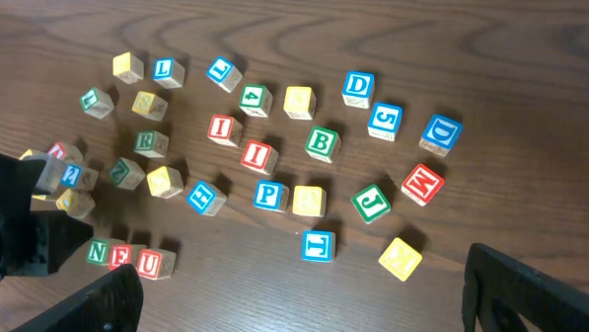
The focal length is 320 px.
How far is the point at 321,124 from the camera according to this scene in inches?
15.47

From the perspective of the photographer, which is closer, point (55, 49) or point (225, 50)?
point (225, 50)

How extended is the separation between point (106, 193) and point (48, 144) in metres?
0.16

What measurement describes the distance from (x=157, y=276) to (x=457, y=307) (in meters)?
0.33

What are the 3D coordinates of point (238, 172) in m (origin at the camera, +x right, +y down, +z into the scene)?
(-0.072, 0.008, 0.409)

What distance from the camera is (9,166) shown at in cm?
34.0

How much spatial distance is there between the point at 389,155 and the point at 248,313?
241mm

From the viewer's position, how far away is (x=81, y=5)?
0.57 m

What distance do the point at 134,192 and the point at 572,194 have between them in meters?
0.51

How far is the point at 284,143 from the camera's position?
15.76 inches

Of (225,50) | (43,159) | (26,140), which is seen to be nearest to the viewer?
(43,159)

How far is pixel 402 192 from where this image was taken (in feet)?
1.15

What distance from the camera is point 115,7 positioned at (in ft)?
1.78

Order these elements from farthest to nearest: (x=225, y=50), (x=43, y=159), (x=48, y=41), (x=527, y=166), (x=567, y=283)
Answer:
(x=48, y=41), (x=225, y=50), (x=43, y=159), (x=527, y=166), (x=567, y=283)

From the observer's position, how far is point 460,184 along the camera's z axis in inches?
13.22

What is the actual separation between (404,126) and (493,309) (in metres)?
0.30

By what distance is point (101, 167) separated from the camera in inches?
18.59

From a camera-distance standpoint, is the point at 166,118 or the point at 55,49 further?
the point at 55,49

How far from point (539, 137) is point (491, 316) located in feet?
1.05

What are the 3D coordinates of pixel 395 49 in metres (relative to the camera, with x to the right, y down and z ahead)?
(0.123, -0.142, 0.389)

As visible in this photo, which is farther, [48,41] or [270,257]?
[48,41]

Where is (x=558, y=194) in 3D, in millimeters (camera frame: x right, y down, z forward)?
(257, 27, 310)

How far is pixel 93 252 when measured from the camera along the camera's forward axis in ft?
1.33
